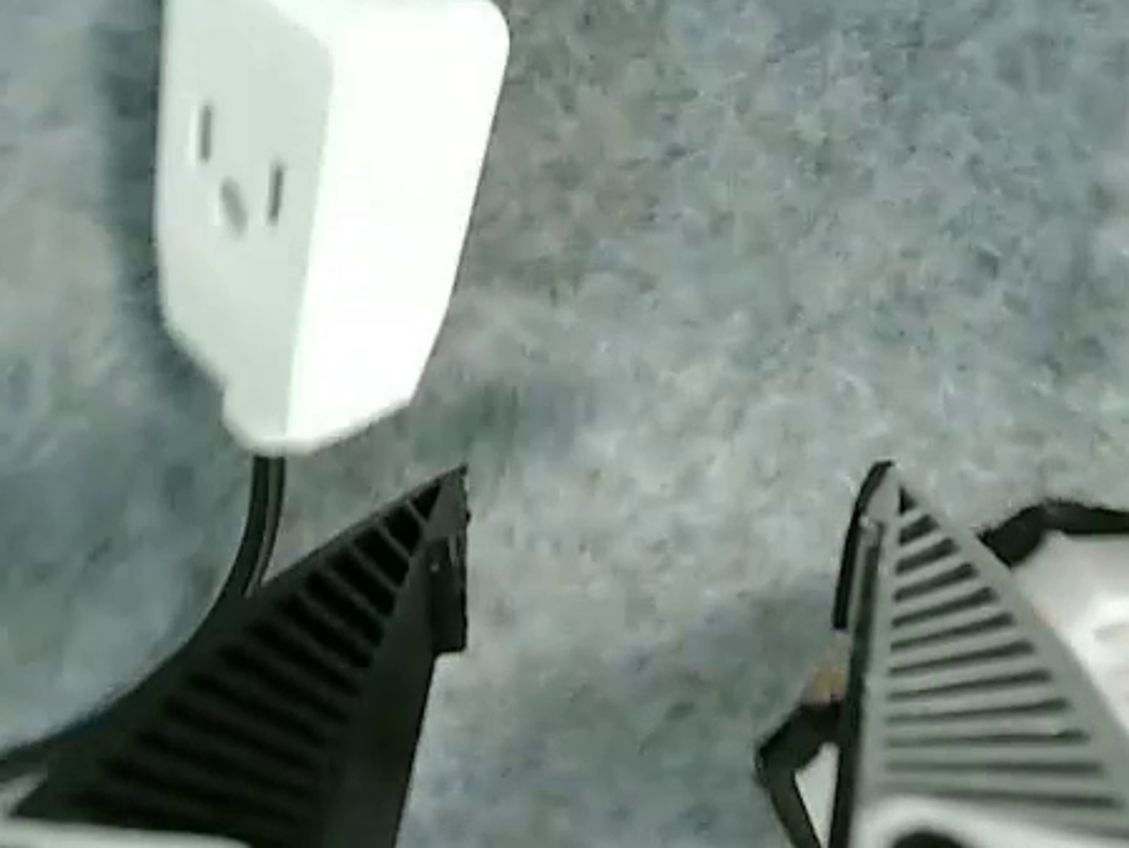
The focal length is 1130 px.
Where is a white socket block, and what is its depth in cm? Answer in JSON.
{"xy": [317, 171], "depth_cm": 10.6}
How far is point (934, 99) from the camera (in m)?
0.140
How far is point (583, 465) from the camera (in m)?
0.162
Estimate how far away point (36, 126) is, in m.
0.128
